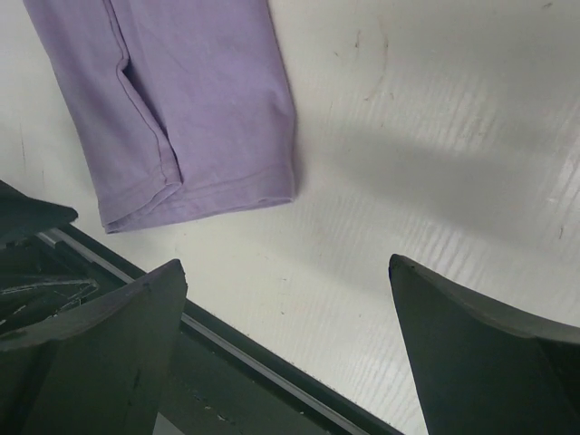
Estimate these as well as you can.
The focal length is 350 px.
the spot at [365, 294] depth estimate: 23 cm
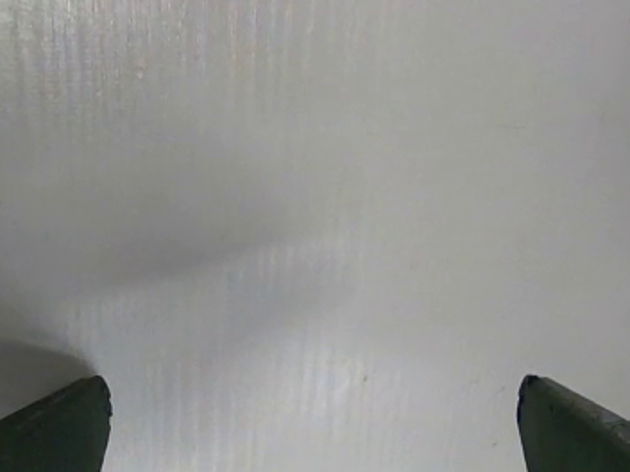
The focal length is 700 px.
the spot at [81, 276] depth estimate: 14 cm
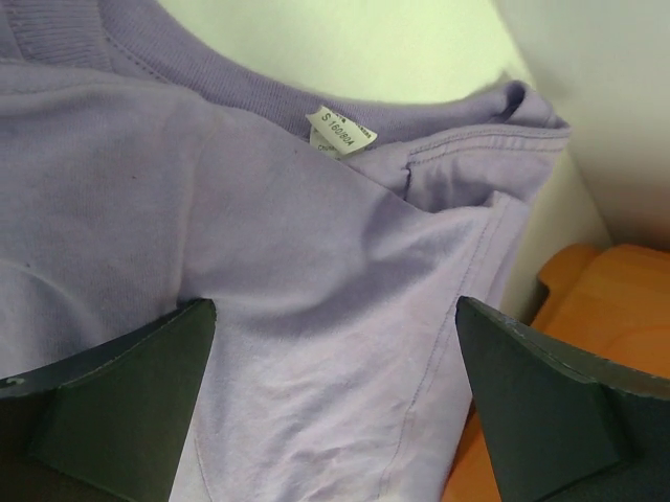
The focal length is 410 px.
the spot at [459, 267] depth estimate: 20 cm
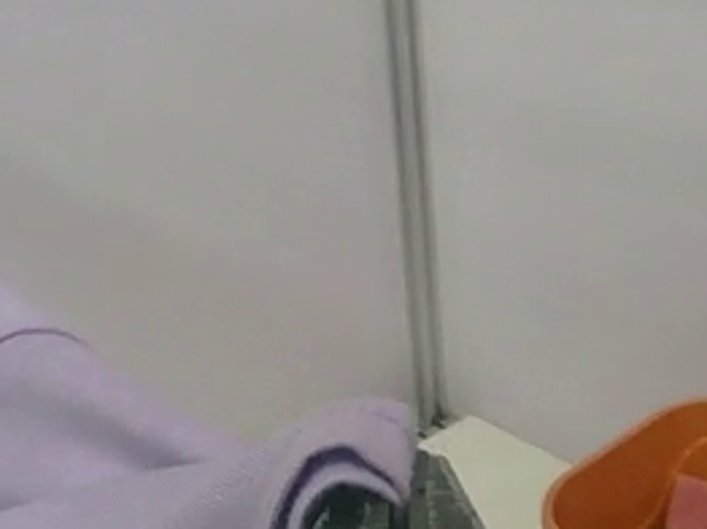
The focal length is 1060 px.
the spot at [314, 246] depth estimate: 115 cm
